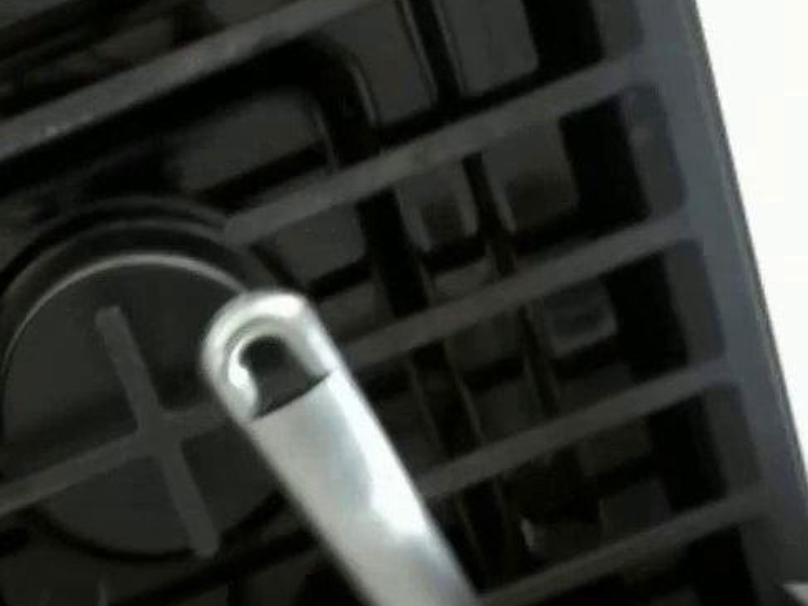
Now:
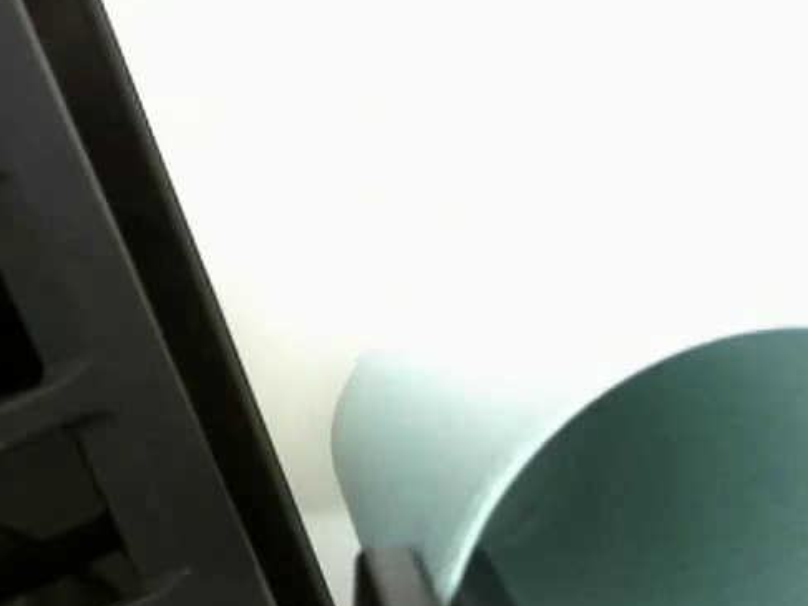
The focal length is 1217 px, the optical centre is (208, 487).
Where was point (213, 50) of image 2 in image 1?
[785, 153]
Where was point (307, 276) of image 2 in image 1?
out of view
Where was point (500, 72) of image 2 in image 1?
out of view
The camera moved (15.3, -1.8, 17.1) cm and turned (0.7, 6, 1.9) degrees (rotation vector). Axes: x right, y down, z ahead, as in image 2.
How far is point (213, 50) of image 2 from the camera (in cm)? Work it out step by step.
Same point in image 1: (785, 153)
Lens distortion: small
Without the rotation = (785, 153) rotated by (-0.7, -6, -1.9) degrees = (624, 166)
Parallax in x = 624 - 213 = 411 px
Pixels from centre = 624 - 208 = 416 px
Depth = (focal length * move right - pixels from centre * move ahead) / parallax = (1217 * 15.3 - 416 * 17.1) / 411 = (18620.1 - 7113.6) / 411 = 11506.5 / 411 = 28.0 cm
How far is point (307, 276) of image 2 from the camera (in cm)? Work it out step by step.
Same point in image 1: out of view, so can't triangulate
Depth: about 29.5 cm
